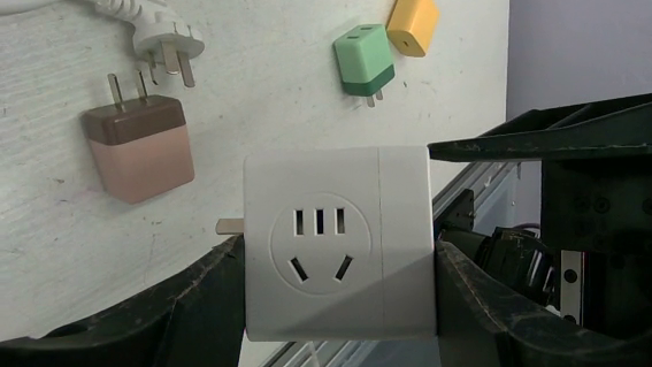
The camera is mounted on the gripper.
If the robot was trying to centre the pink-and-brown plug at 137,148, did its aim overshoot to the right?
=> yes
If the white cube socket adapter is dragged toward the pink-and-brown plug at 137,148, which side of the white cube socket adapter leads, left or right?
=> left
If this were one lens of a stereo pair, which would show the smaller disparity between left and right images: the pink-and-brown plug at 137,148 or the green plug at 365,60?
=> the green plug
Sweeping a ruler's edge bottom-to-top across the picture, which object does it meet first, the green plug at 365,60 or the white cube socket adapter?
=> the white cube socket adapter
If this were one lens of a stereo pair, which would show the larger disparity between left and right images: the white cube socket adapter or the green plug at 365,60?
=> the white cube socket adapter
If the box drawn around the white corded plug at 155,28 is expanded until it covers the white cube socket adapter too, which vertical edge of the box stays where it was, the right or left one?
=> left
